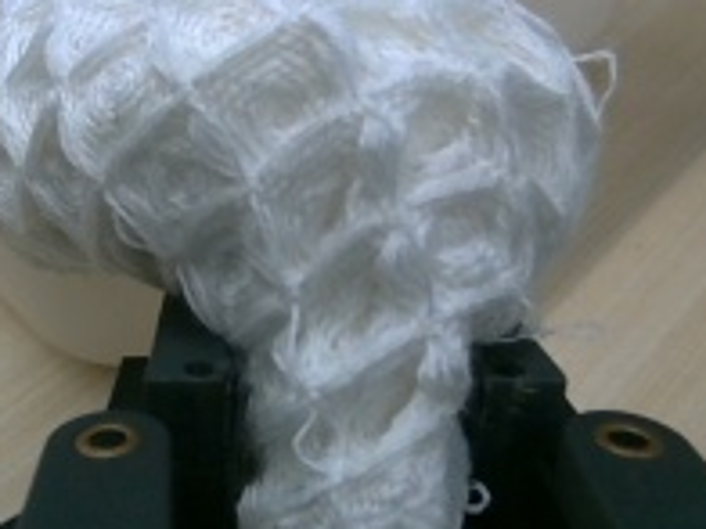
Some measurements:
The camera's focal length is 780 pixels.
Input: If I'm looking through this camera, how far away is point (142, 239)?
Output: Roughly 7.5 cm.
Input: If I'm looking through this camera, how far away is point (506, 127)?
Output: Roughly 8.0 cm.
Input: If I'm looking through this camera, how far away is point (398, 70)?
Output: Roughly 7.5 cm.
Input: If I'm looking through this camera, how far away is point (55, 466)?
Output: Roughly 6.6 cm.
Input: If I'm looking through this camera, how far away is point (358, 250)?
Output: Roughly 7.6 cm.
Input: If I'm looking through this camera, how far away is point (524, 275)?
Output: Roughly 8.5 cm.
